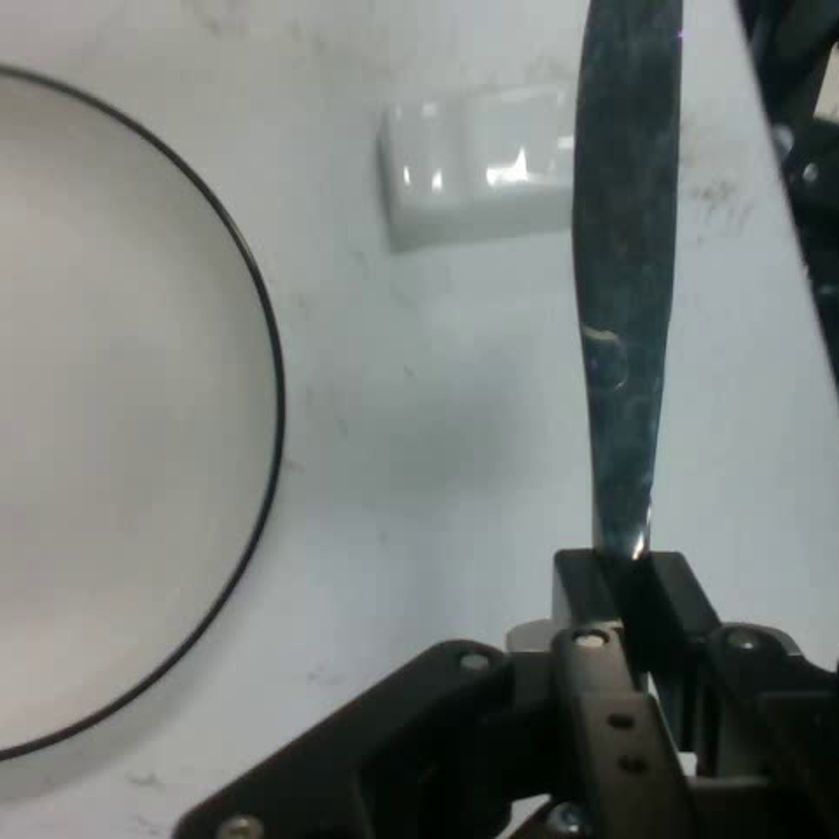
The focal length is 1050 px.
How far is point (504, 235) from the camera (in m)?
0.301
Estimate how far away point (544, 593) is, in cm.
29.5
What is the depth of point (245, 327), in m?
0.290
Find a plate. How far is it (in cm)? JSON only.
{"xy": [86, 367], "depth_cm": 29.4}
